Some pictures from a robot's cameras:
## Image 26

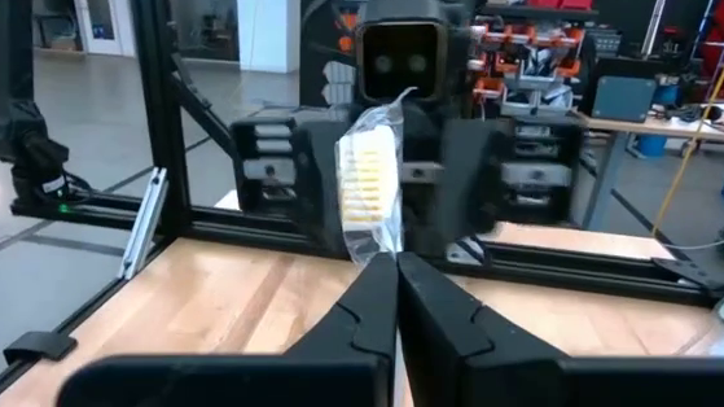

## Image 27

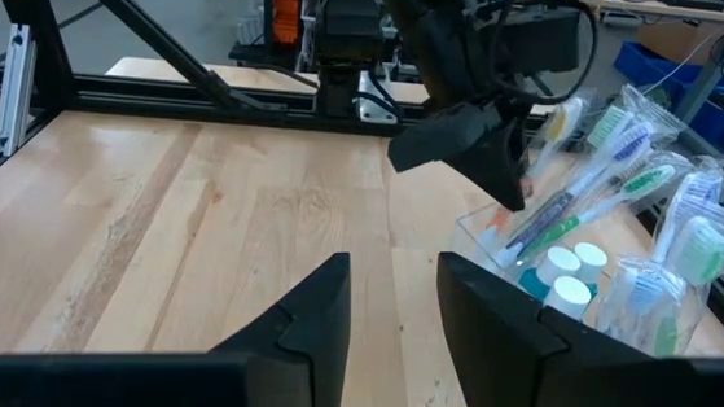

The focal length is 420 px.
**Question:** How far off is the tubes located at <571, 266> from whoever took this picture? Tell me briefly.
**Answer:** I'd say 28.7cm.

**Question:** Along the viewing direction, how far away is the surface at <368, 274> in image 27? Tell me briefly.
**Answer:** Estimated at 38.6cm.

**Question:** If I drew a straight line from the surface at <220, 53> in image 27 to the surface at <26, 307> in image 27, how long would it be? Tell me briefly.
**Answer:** That's roughly 247.8cm.

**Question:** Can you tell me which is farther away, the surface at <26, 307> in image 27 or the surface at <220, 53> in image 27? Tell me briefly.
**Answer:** My answer is the surface at <220, 53> in image 27.

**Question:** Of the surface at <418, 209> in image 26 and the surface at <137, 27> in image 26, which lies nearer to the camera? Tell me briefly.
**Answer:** Should be the surface at <418, 209> in image 26.

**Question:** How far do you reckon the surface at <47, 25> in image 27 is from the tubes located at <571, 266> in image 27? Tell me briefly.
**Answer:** It's about 60.3cm.

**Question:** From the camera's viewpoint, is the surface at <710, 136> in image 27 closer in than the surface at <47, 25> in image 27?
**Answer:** no

